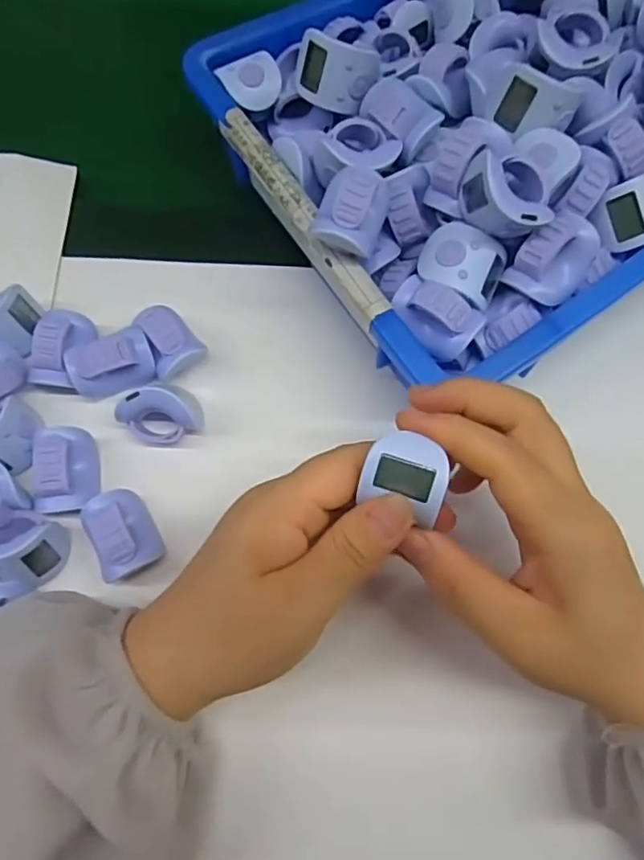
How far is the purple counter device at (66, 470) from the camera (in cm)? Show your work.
Endpoints: (66, 426), (66, 513)
Real size ~ 4.2 cm
Apparent size = 513 - 426 = 87 px
Focal length ~ 580 px
Depth = focal length * real size / apparent size = 580 * 4.2 / 87 = 28.0 cm
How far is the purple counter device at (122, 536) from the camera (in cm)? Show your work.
Endpoints: (104, 492), (136, 573)
Real size ~ 4.1 cm
Apparent size = sqrt((136 - 104)**2 + (573 - 492)**2) = 87 px
Depth = focal length * real size / apparent size = 580 * 4.1 / 87 = 27.3 cm
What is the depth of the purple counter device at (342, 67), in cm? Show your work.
Endpoints: (299, 51), (378, 79)
Real size ~ 4.3 cm
Apparent size = sqrt((378 - 299)**2 + (79 - 51)**2) = 84 px
Depth = focal length * real size / apparent size = 580 * 4.3 / 84 = 29.7 cm
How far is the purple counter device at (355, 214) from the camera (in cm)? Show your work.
Endpoints: (370, 170), (337, 251)
Real size ~ 3.9 cm
Apparent size = sqrt((370 - 337)**2 + (251 - 170)**2) = 87 px
Depth = focal length * real size / apparent size = 580 * 3.9 / 87 = 26.0 cm
